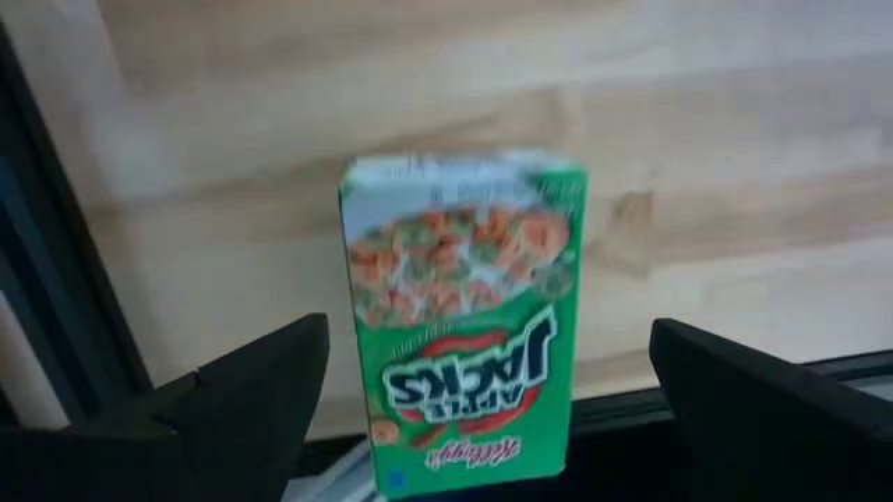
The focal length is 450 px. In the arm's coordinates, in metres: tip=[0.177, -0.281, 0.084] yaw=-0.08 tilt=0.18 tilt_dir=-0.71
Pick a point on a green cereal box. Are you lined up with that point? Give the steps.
Green cereal box: pixel (461, 321)
Going straight down, the gripper lands at: (465, 264)
Error right in the picture ≈ -0.001 m
Error up in the picture ≈ -0.019 m
Picture right, in the arm's axes = (cos(yaw), sin(yaw)) = (cos(-0.08), sin(-0.08)) = (0.997, -0.080)
Picture up, in the arm's axes = (-sin(yaw), cos(yaw)) = (0.080, 0.997)
Move = error right · picture right + error up · picture up = -0.001 · (0.997, -0.080) + (-0.019) · (0.080, 0.997) = (-0.003, -0.019) m
Goal = tip + move = (0.177, -0.281) + (-0.003, -0.019) = (0.174, -0.300) m
Length of the move = √((-0.003)² + (-0.019)²) = 0.019 m
Lined up (within 0.02 m)? 0.019 < 0.02, so yes
